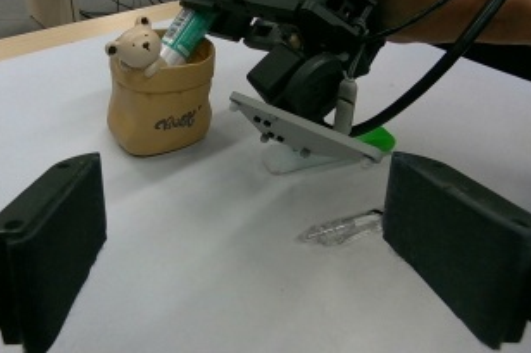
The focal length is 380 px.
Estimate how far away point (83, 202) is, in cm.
8.6
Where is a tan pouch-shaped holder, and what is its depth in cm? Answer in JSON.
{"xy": [157, 117], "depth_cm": 27.1}
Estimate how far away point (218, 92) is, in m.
0.379
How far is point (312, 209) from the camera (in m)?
0.270
